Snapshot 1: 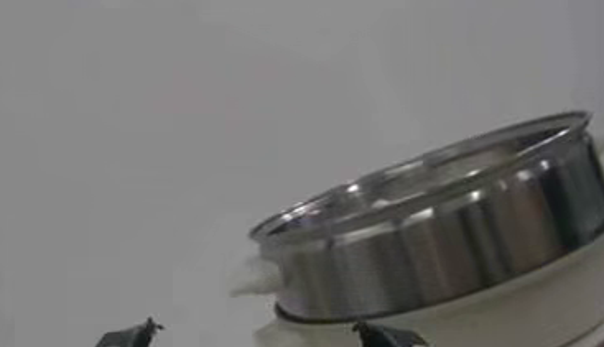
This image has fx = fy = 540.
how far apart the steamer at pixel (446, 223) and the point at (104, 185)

51.2 cm

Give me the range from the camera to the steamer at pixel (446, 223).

35.2 cm

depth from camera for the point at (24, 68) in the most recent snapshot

68.6 cm

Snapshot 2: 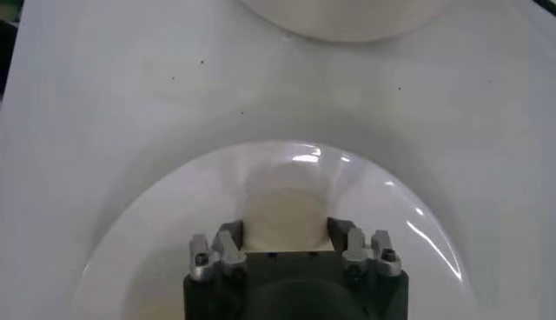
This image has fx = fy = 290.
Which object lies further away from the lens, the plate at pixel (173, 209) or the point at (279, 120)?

The point at (279, 120)

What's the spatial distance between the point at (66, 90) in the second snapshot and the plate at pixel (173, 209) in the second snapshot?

14.3 cm

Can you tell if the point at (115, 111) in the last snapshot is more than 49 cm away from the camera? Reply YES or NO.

NO

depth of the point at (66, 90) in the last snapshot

24.3 cm

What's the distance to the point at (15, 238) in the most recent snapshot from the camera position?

22.7 cm

